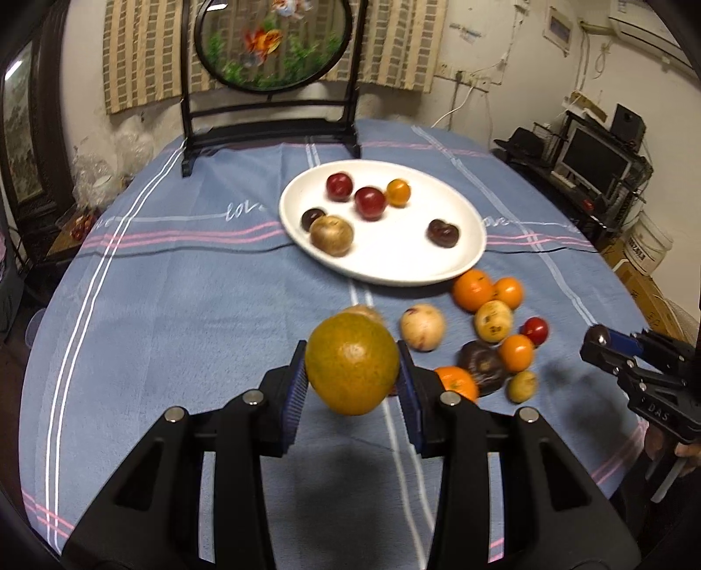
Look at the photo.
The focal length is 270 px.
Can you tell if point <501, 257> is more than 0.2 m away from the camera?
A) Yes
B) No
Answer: A
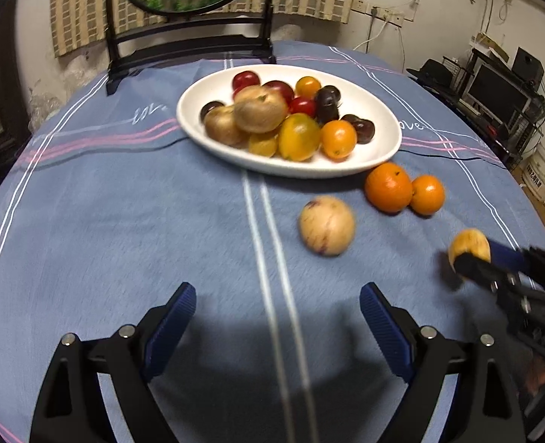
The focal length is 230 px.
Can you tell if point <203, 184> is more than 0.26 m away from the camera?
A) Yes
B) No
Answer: B
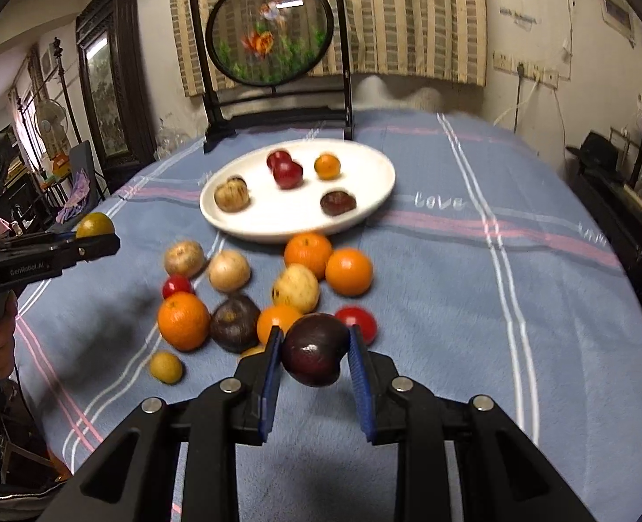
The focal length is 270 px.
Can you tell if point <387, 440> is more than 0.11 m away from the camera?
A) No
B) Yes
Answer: A
